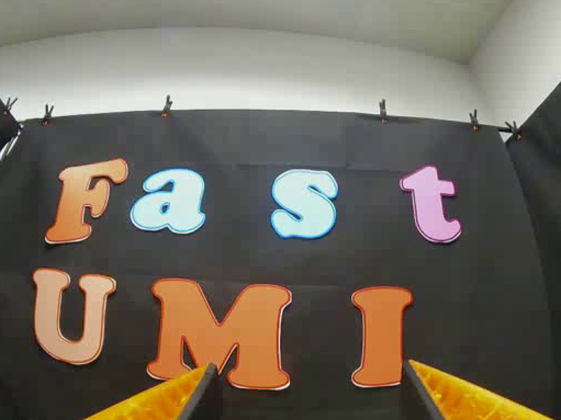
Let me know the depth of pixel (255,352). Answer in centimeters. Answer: about 75.6 cm
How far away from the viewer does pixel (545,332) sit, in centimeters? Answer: about 75.6 cm
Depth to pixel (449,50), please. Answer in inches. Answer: about 94.0 in
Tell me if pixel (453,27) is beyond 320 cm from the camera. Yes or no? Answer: no
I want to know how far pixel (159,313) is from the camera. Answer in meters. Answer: about 0.809 m
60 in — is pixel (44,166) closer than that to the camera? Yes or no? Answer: yes
